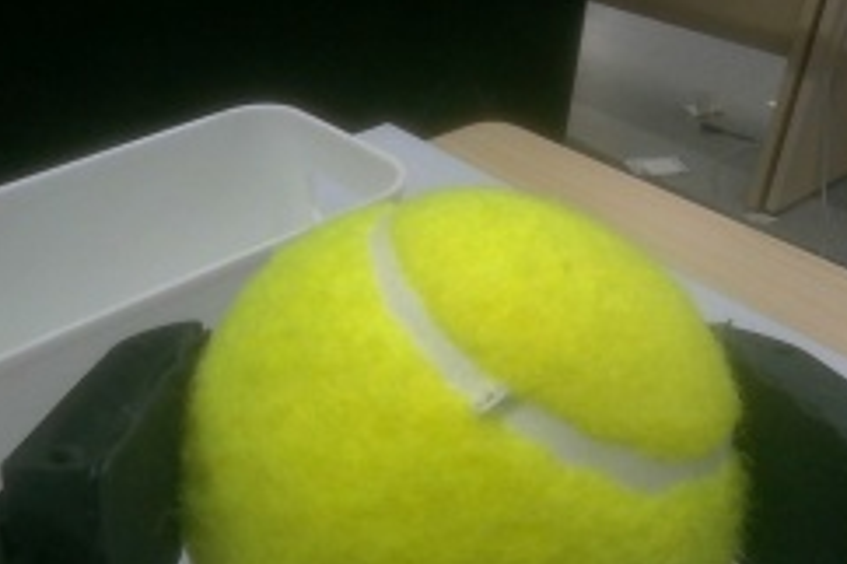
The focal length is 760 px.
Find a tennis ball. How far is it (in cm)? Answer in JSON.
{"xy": [467, 478], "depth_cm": 6.9}
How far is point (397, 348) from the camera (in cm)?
7.2
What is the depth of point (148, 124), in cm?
119.6
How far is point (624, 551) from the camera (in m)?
0.072
